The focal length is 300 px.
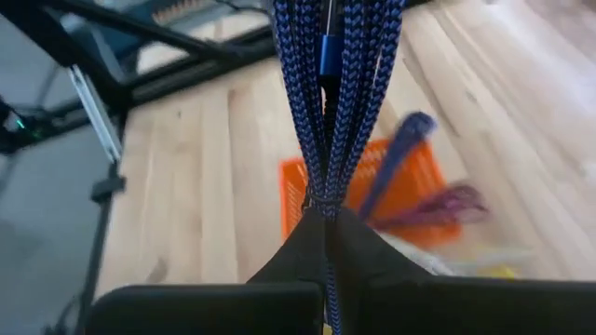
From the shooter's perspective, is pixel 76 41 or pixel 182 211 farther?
pixel 76 41

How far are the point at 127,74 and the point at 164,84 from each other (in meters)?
0.108

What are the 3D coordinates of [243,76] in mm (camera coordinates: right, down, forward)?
(-89, -159, 515)

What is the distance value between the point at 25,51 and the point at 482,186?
4275mm

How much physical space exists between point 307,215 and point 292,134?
13.00 inches

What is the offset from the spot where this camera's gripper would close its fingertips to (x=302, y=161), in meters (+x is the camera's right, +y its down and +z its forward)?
(-0.003, -0.028, 0.219)

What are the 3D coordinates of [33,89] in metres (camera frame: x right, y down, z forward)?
(-2.296, -0.702, 2.620)

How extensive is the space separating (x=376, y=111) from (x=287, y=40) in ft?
0.107

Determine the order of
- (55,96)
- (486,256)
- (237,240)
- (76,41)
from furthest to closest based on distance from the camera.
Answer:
(55,96), (76,41), (237,240), (486,256)

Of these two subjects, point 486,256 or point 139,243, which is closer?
point 486,256

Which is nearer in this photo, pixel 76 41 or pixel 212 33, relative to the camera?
pixel 76 41

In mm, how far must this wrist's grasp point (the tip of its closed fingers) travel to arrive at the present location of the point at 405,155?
205

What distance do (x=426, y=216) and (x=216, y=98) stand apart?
387 millimetres

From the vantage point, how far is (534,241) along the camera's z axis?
275 millimetres

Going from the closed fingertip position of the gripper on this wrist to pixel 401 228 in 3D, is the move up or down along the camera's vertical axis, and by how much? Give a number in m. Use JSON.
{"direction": "down", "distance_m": 0.032}

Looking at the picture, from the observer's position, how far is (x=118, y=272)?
386mm

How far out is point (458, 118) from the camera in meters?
0.361

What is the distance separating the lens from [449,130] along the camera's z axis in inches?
14.03

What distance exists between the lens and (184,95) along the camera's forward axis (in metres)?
0.536

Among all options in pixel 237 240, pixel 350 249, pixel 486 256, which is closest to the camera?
pixel 350 249

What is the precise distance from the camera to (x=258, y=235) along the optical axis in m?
0.357

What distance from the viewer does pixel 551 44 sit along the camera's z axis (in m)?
0.377

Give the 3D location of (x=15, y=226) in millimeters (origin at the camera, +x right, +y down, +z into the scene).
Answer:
(-1654, 335, 1769)

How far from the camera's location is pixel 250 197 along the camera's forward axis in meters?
0.387

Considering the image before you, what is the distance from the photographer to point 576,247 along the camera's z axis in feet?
0.868

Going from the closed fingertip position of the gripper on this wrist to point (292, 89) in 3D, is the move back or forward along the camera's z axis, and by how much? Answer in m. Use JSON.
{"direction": "back", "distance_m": 0.020}

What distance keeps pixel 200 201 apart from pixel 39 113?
0.457m
